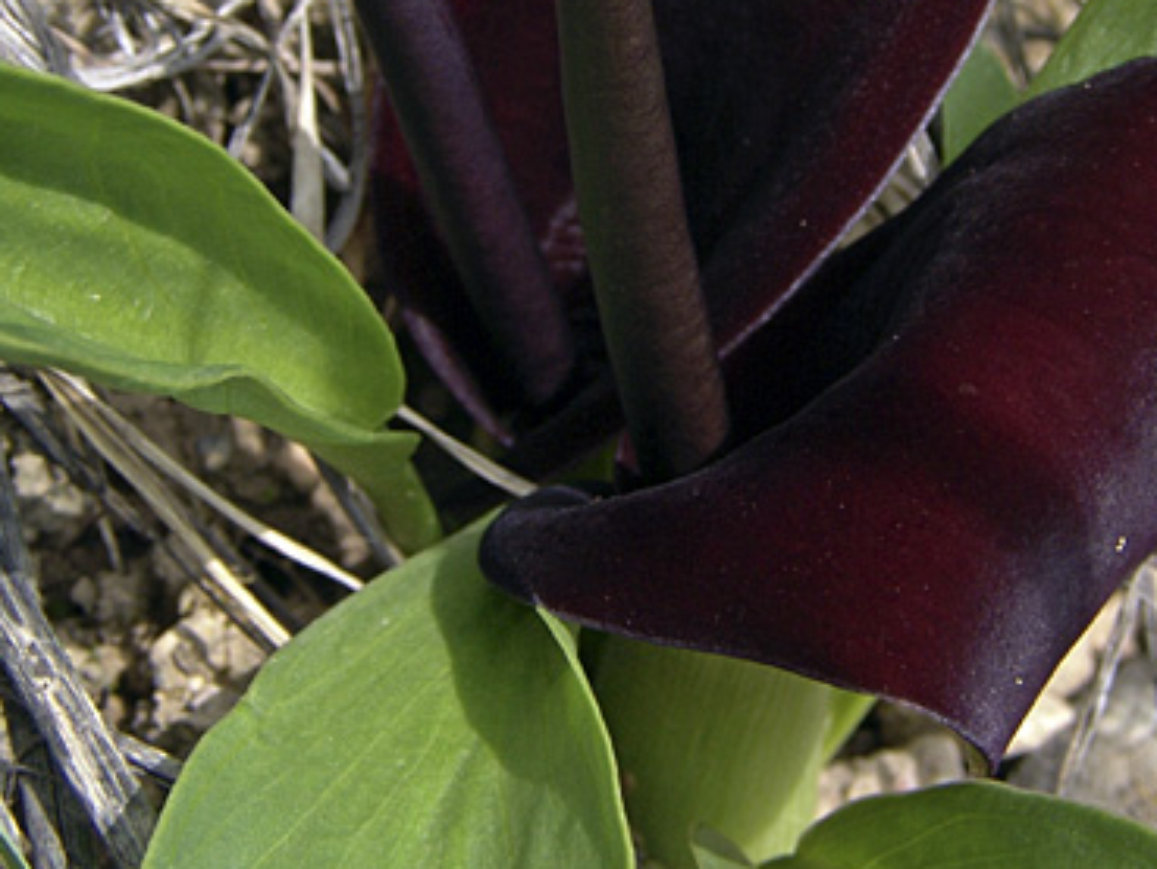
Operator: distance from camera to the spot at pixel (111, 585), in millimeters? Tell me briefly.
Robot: The range from the camera to the spot at pixel (111, 585) is 354 millimeters.
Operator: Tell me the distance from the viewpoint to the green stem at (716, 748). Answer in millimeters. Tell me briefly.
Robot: The green stem at (716, 748) has a depth from the camera of 332 millimeters.
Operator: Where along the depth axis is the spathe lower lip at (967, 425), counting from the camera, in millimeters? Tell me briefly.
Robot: Measured from the camera, the spathe lower lip at (967, 425) is 285 millimeters away.
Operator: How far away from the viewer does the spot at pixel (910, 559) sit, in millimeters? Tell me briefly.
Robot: The spot at pixel (910, 559) has a depth from the camera of 277 millimeters.
